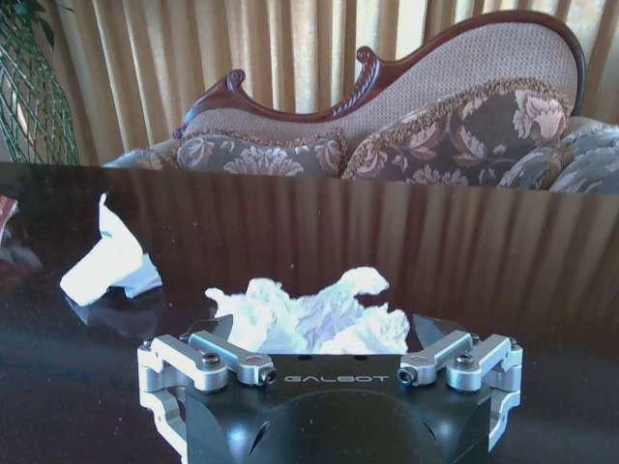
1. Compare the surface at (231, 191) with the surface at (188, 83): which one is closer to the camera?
surface at (231, 191)
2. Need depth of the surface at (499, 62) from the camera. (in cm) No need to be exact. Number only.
135
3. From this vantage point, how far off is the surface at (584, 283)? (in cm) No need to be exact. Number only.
30
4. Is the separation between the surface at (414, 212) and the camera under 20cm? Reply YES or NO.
NO
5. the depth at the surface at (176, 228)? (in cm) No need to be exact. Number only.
39
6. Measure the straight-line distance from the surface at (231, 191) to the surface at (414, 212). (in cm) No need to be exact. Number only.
23
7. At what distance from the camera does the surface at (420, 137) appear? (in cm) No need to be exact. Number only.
133
